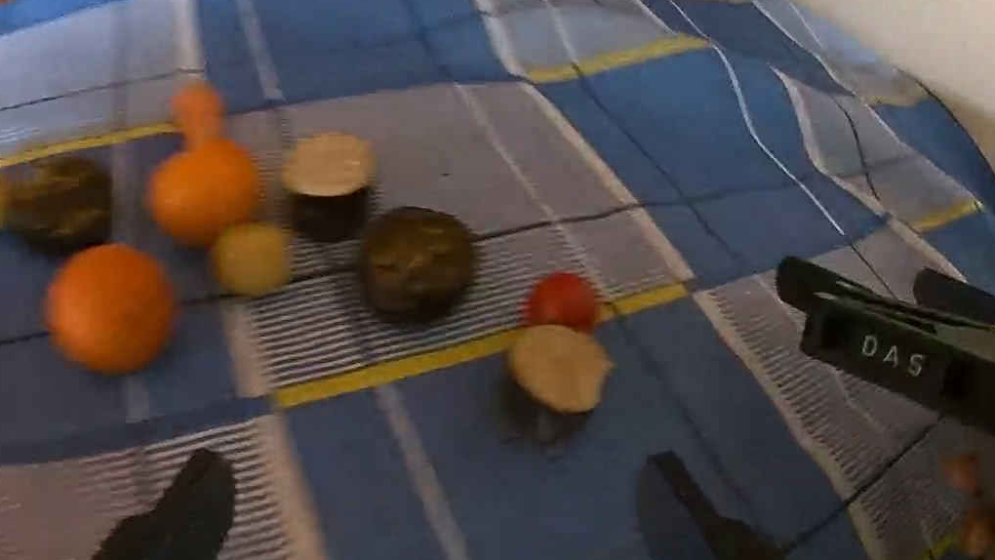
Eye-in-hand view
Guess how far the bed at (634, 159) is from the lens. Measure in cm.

Close to 27.8 cm.

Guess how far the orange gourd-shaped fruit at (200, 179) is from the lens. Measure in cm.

Close to 19.1 cm.

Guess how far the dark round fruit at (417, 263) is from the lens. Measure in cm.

Close to 19.0 cm.

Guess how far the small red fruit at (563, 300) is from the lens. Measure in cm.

Close to 18.9 cm.

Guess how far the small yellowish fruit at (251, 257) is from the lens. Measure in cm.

Close to 18.7 cm.

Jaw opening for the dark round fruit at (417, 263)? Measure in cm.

My estimate is 4.0 cm.

